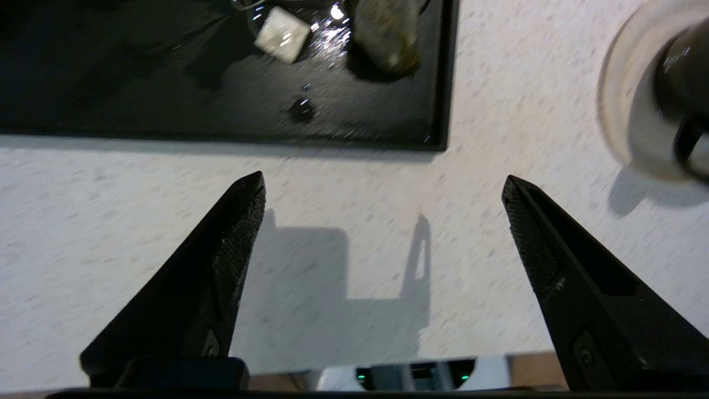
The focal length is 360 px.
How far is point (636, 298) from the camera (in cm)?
7.1
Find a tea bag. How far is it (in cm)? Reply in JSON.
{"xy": [385, 20], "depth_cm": 18.2}
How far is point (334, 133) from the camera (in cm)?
20.8
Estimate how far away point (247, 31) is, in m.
0.191
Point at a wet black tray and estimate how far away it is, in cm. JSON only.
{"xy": [124, 68], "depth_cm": 18.7}
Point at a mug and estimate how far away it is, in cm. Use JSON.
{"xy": [683, 67], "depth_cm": 19.3}
